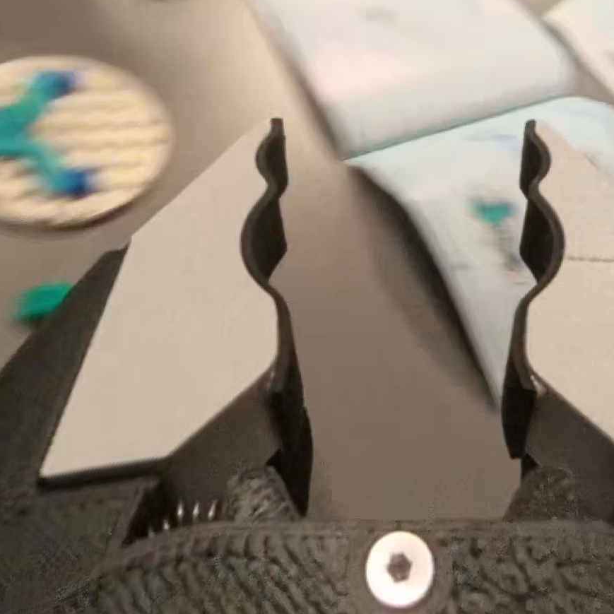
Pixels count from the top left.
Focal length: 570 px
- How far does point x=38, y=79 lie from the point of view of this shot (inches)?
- 7.8 in.
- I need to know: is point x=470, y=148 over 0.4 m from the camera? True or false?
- False.
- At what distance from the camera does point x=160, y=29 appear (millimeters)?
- 226 mm.
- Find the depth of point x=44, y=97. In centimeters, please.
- 19.6 cm.
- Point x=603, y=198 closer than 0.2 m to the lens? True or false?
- True.
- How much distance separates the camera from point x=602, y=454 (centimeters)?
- 6.5 cm.
